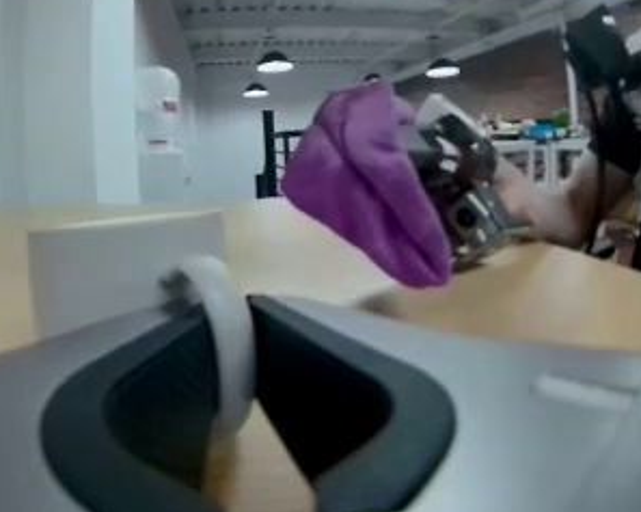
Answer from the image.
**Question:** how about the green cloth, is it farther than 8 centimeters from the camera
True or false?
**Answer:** This photo doesn't show any green cloth.

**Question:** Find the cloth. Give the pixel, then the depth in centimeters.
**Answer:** (365, 186), 19.7 centimeters

